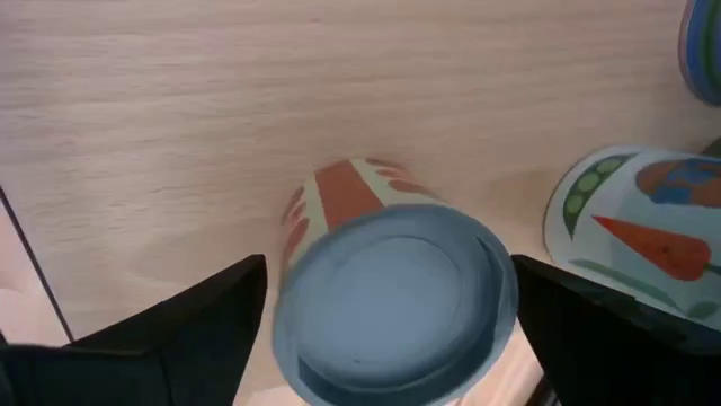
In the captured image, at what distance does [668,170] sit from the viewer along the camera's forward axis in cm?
12.2

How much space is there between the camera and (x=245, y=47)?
4.62 inches

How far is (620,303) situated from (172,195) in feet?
0.433

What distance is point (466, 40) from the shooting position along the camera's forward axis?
12.9cm

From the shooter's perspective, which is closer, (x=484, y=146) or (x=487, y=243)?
(x=487, y=243)

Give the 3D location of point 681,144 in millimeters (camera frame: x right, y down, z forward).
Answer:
(144, -27, 160)

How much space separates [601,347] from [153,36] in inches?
5.64

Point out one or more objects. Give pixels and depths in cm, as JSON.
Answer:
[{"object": "red-labelled can", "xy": [388, 299], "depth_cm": 9.8}, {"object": "peas-and-carrot can", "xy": [631, 226], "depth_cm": 11.9}]

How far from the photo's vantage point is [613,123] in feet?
0.494

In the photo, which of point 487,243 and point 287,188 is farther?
point 287,188

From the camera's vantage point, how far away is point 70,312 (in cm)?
13.4

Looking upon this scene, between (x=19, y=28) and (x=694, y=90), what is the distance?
243mm

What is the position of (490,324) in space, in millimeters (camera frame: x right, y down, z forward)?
(37, 33, 100)

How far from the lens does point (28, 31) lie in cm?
10.6

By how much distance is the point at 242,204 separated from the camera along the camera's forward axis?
133 mm

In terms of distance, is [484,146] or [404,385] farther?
[484,146]

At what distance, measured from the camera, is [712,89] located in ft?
0.472

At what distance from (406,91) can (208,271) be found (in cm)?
10.0
